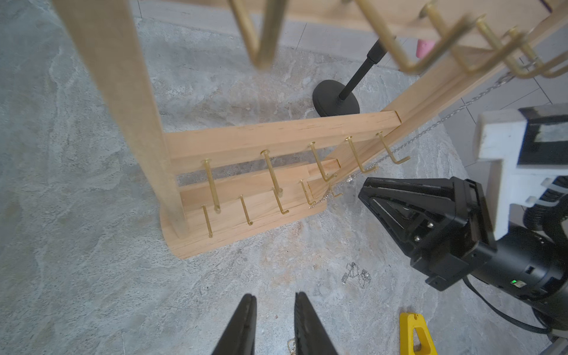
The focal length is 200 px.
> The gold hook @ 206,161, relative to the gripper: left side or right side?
Confirmed: left.
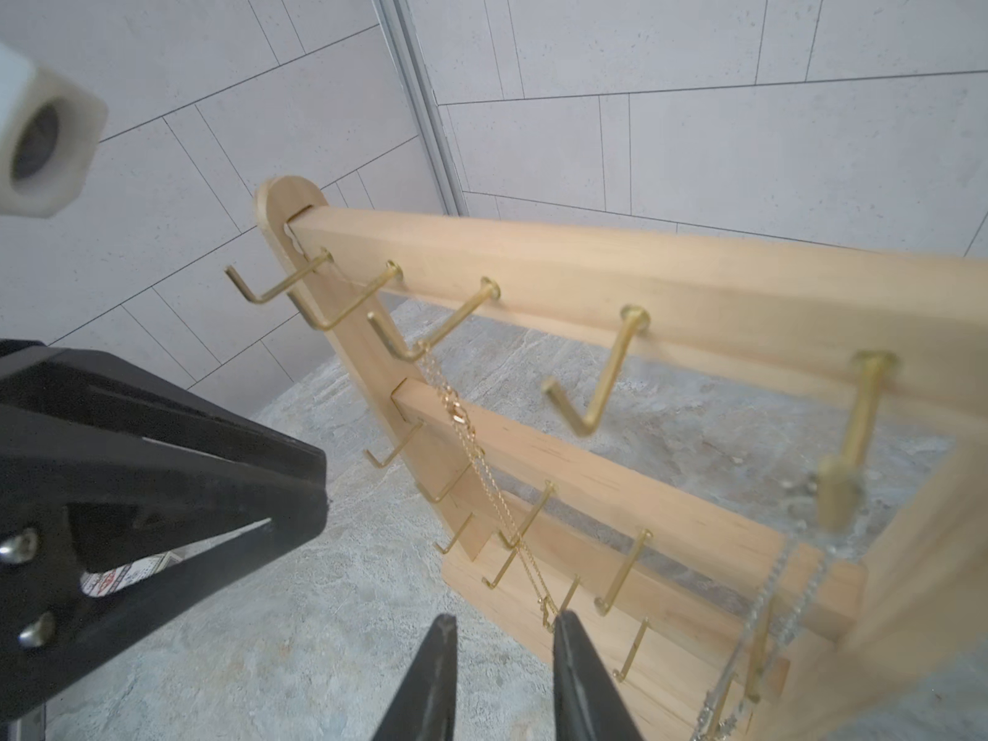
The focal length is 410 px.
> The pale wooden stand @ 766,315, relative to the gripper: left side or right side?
Confirmed: right.
